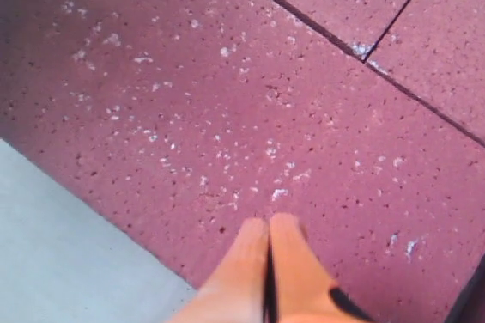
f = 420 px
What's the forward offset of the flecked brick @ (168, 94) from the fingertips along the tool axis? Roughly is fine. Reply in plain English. Along the gripper's pointing direction, the flecked brick @ (168, 94) lies ahead of the fingertips by 0.07 m.
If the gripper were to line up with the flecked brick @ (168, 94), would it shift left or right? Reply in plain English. With the gripper as reference, the flecked brick @ (168, 94) sits to the left.
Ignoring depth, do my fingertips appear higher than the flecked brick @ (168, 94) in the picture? No.
